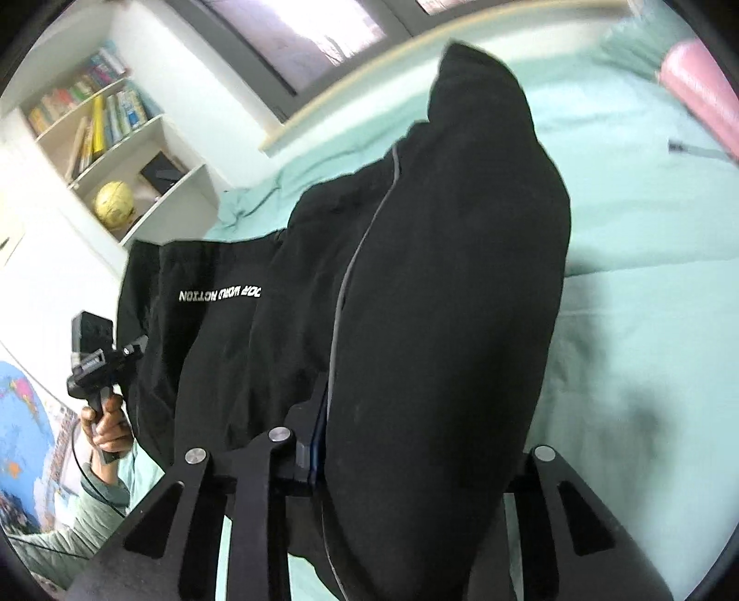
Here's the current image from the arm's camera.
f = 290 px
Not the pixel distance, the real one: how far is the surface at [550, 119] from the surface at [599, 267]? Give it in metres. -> approx. 0.415 m
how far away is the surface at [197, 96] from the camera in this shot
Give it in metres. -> approx. 0.738 m
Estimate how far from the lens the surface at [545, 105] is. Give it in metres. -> approx. 0.422 m
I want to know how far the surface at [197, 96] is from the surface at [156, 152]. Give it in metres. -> approx. 0.389 m
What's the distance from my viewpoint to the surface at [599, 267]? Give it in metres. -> approx. 0.217 m
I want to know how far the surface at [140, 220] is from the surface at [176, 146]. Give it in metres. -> approx. 0.420 m
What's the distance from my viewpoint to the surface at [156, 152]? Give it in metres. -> approx. 0.913 m
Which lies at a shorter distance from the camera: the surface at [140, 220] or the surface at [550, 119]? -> the surface at [550, 119]
